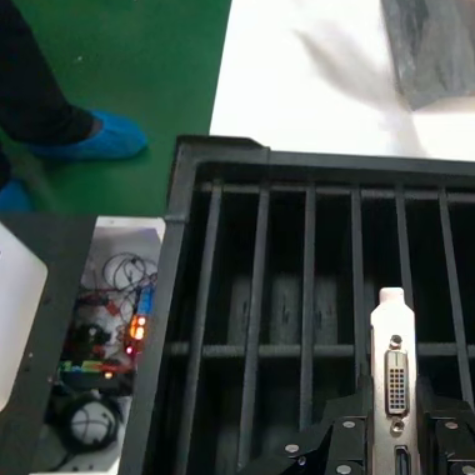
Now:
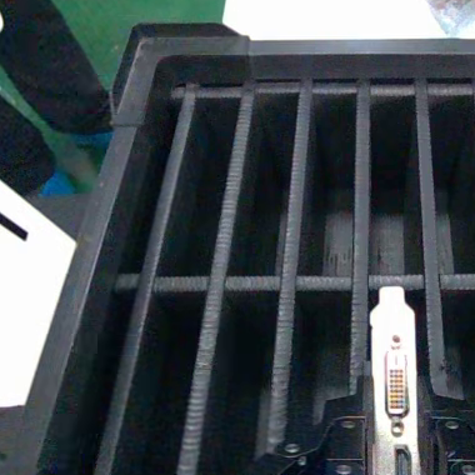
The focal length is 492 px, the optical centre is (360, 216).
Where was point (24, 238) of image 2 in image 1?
out of view
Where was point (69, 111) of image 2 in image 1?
[31, 123]
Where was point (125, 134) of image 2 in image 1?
[175, 228]
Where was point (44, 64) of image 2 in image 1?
[11, 77]
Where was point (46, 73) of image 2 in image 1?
[13, 85]
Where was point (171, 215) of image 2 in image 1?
[209, 293]
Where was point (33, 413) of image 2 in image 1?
[129, 449]
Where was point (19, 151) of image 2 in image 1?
out of view
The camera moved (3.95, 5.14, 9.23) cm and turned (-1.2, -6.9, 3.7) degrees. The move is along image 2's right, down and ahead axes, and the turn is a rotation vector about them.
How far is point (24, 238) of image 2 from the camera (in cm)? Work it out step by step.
Match in image 1: out of view, so can't triangulate
Depth: about 77.4 cm
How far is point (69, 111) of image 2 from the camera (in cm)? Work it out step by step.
Match in image 1: (31, 123)
Lens distortion: too large to triangulate
Depth: about 124.4 cm
